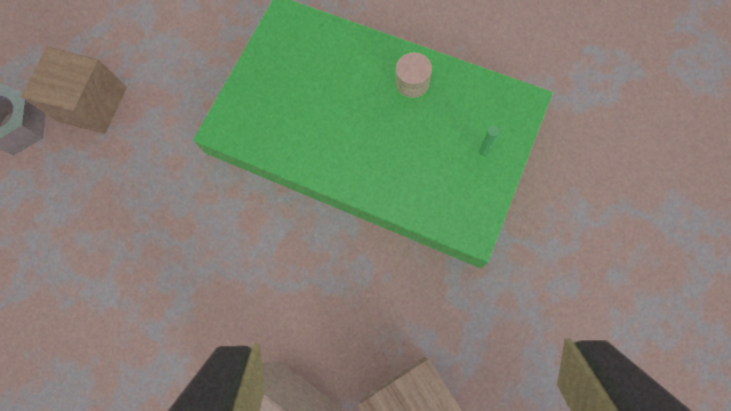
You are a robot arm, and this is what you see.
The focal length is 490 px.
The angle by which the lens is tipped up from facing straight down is 16 degrees.
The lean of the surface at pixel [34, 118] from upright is 0 degrees.
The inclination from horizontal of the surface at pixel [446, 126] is 0 degrees.
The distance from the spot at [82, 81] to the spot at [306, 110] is 12 centimetres.
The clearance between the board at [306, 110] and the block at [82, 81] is 6 centimetres.
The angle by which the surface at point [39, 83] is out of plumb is 90 degrees.
